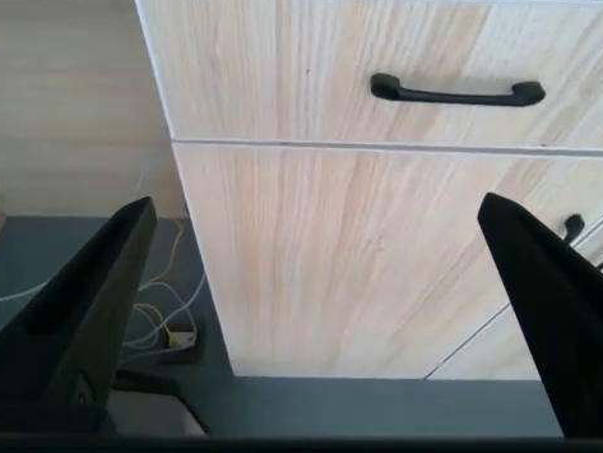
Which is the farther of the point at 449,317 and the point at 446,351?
the point at 446,351

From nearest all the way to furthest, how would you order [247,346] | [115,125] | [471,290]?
1. [471,290]
2. [247,346]
3. [115,125]

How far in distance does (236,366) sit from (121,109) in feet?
2.216

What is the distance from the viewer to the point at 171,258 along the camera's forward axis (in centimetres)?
129.2

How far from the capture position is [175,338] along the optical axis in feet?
3.850

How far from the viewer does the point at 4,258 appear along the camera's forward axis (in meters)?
1.253

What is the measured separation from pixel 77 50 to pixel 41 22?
77 mm

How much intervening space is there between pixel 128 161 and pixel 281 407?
77.9cm

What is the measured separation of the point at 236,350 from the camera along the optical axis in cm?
86.2

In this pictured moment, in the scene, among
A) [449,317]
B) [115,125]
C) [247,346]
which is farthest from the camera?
[115,125]

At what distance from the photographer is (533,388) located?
3.588 ft

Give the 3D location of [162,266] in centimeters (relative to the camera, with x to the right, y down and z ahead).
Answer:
(-42.9, 12.2, 127.8)

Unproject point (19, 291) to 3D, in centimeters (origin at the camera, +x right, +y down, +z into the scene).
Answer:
(-83.5, 19.3, 120.9)

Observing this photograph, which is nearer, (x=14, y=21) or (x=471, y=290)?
(x=471, y=290)

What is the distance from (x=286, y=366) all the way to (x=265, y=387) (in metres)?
0.161

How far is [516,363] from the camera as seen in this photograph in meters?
0.960

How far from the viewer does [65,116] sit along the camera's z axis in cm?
100.7

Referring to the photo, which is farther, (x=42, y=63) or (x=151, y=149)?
(x=151, y=149)

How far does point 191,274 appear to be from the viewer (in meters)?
1.271

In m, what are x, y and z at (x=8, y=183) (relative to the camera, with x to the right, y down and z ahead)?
(-0.867, -0.128, 1.203)

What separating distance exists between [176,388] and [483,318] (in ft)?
2.635

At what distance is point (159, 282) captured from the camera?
1252mm

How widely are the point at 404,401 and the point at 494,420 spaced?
8.77 inches
